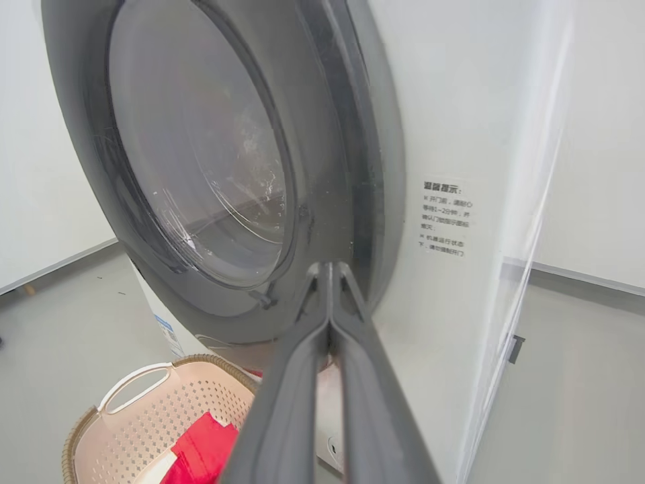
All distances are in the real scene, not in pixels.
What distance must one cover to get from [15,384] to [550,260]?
1.273 m

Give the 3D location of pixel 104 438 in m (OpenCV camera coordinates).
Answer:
(-0.306, 0.275, 0.423)

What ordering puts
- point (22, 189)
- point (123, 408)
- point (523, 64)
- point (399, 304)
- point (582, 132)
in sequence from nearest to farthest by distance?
1. point (523, 64)
2. point (399, 304)
3. point (123, 408)
4. point (582, 132)
5. point (22, 189)

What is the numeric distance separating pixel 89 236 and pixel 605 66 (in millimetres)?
1409

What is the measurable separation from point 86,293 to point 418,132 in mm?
1245

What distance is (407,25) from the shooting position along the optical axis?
0.552 ft

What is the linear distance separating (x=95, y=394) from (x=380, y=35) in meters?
0.816

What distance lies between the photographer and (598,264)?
2.289ft

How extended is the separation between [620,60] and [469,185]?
614mm

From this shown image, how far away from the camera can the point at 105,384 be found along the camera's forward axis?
672 mm

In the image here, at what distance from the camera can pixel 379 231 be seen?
0.194 meters

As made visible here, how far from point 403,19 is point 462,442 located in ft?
1.026

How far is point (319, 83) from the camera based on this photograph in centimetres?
17.4

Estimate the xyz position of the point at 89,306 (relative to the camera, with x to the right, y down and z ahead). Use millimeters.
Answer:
(-727, 200, 983)

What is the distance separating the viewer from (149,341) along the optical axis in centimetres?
78.7

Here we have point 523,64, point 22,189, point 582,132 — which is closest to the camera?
point 523,64

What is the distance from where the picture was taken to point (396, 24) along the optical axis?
0.558ft

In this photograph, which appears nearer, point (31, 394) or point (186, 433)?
point (186, 433)

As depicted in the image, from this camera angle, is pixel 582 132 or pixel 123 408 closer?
pixel 123 408

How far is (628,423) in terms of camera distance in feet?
1.493

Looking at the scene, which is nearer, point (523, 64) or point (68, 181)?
point (523, 64)

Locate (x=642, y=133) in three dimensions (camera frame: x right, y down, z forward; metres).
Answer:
(0.552, -0.188, 0.572)

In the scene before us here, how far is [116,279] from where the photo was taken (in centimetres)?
112.1
